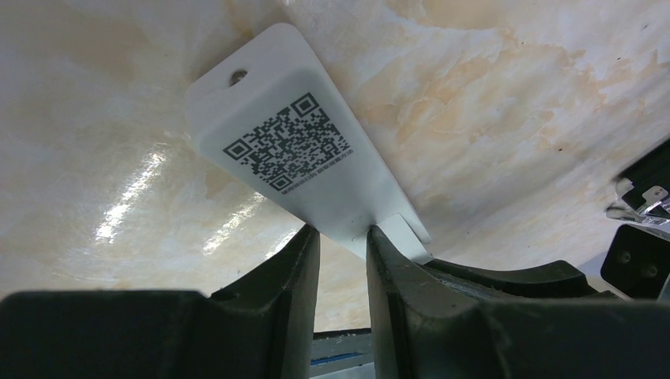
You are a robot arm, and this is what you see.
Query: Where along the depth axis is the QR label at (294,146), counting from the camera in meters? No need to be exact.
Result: 0.09 m.
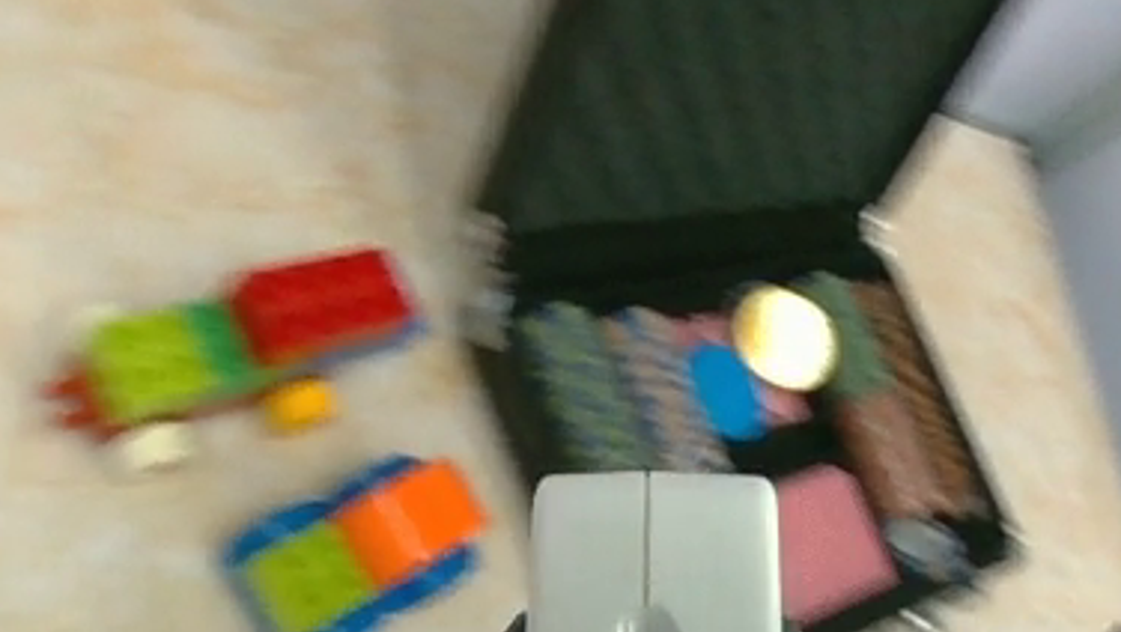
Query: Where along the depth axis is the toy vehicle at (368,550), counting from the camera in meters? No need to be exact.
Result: 0.47 m.
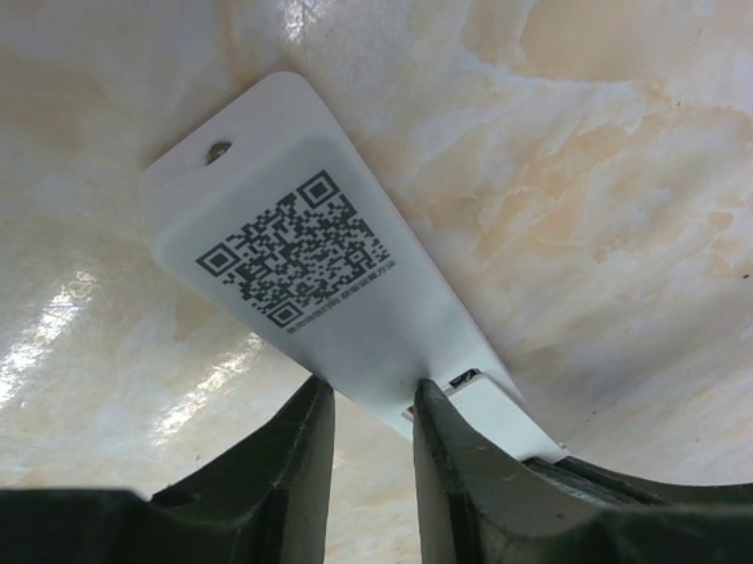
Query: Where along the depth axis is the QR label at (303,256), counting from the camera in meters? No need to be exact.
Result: 0.10 m.
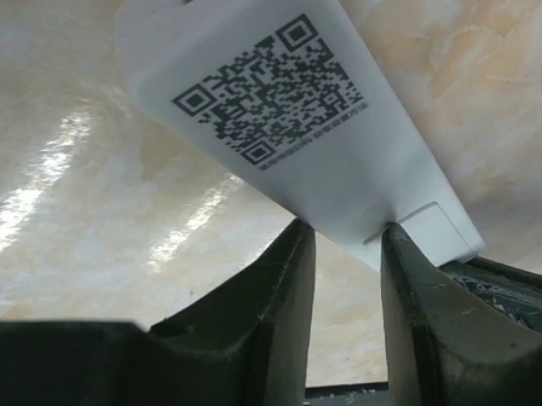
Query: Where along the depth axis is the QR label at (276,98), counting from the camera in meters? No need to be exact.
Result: 0.09 m.
